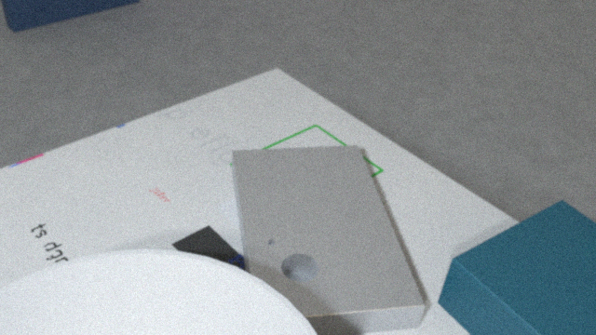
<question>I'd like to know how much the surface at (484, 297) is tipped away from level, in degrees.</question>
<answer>Roughly 90°.</answer>
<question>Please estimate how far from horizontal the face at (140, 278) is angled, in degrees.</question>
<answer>Roughly 71°.</answer>
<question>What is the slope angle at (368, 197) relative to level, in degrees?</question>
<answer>Roughly 0°.</answer>
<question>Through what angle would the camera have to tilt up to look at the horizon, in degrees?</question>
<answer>Roughly 38°.</answer>
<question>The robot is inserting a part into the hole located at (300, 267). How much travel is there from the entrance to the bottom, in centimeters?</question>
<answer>Roughly 1.6 centimeters.</answer>
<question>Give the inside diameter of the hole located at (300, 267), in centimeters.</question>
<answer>Roughly 2.2 centimeters.</answer>
